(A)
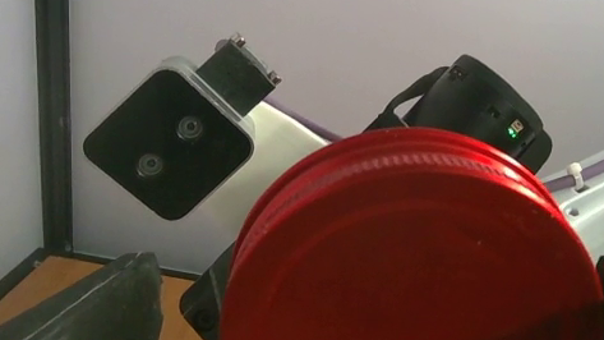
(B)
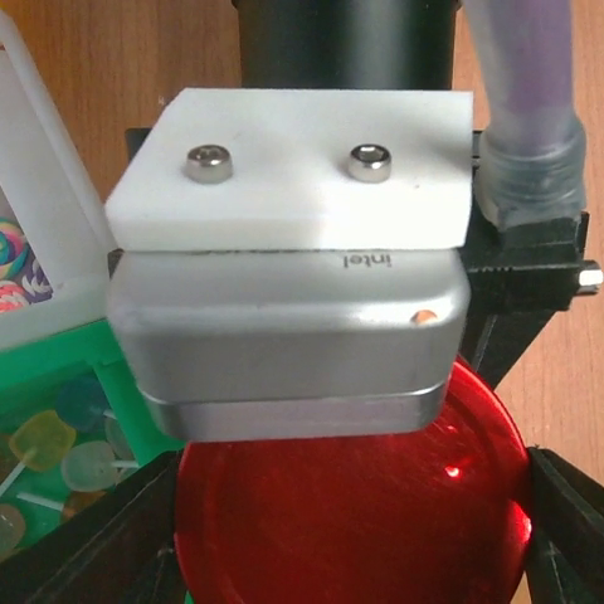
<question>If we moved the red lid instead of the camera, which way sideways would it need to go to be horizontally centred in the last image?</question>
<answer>left</answer>
